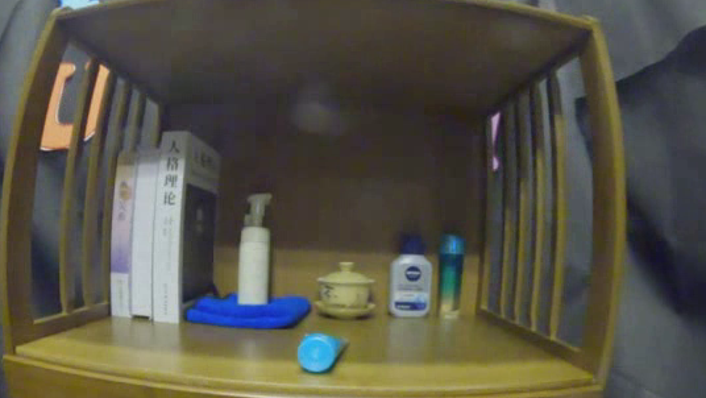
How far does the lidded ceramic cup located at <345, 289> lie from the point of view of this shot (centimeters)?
63.3cm
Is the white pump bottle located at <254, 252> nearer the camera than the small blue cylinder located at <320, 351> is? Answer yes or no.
No
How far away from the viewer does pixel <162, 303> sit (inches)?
21.3in
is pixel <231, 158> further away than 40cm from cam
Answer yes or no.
Yes
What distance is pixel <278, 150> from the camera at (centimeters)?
72.8cm
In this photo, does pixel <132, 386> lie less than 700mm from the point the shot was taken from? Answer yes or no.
Yes
